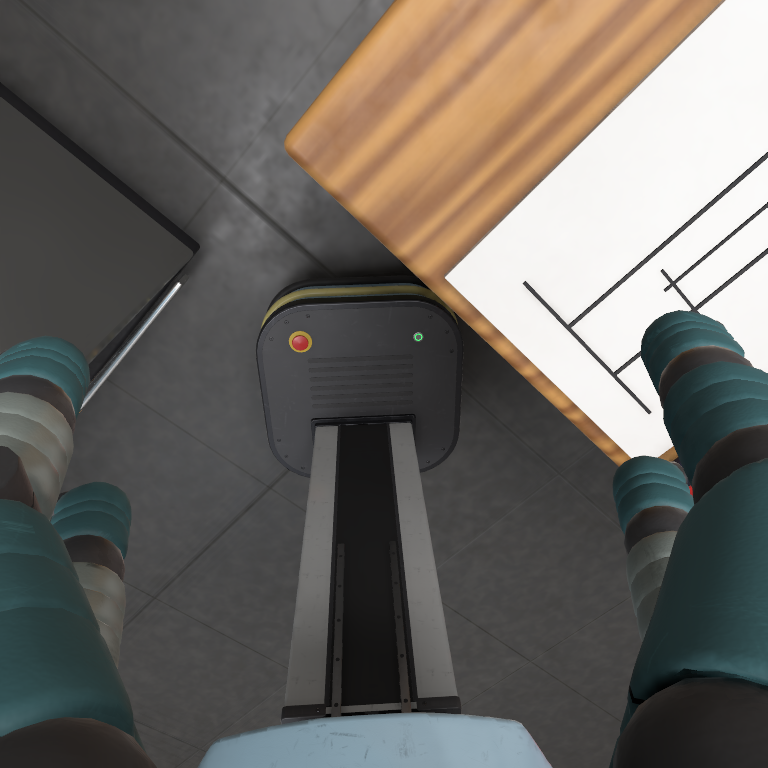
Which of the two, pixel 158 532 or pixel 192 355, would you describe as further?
pixel 158 532

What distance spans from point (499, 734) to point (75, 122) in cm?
131.4

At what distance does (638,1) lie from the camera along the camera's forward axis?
44.7 centimetres

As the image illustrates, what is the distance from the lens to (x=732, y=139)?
0.491 meters

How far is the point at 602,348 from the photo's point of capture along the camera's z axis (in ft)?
1.908

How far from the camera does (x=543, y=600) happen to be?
1899 millimetres

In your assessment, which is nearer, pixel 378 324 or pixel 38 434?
pixel 38 434

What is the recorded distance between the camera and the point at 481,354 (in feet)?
4.771

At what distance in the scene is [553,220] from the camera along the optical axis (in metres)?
0.517

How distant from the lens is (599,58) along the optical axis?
18.29 inches

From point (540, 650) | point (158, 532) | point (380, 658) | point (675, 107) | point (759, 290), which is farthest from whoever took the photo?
point (540, 650)

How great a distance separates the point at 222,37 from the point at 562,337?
968mm

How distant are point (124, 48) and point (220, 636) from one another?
1.726 metres

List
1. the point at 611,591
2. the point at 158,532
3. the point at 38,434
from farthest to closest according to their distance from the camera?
the point at 611,591 → the point at 158,532 → the point at 38,434

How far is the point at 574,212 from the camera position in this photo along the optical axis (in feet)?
1.689

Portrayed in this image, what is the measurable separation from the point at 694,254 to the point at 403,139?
30.0 centimetres

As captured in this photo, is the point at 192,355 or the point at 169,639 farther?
the point at 169,639

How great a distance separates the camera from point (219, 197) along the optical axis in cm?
124.4

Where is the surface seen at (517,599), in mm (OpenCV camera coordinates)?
(451, 729, 1891)

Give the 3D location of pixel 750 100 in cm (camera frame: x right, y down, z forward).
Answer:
(31.3, -24.2, 47.7)

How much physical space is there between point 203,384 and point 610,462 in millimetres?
1171

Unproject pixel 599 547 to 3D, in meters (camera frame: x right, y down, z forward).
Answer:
(0.692, 0.525, 1.795)

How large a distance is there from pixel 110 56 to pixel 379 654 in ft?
3.936
